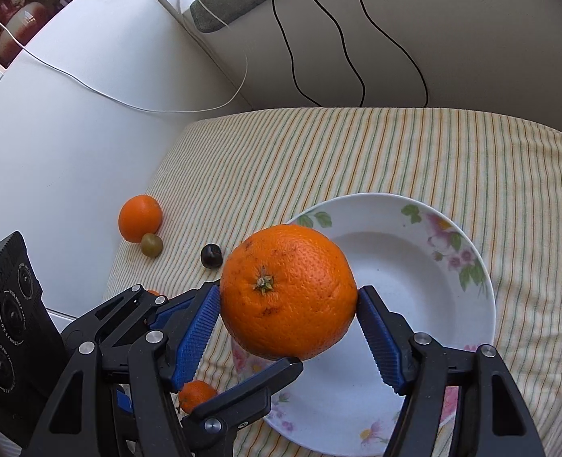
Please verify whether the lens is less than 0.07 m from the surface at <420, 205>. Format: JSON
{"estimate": false}
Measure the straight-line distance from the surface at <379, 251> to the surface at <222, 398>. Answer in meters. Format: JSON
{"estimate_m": 0.128}
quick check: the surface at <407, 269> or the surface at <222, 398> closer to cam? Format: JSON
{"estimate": "surface at <222, 398>"}
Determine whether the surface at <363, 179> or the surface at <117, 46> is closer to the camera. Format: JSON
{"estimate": "surface at <363, 179>"}
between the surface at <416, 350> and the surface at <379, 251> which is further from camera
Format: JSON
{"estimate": "surface at <379, 251>"}
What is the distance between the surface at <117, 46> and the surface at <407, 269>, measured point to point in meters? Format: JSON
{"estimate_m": 0.544}
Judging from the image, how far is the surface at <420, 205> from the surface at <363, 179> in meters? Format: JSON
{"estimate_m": 0.075}
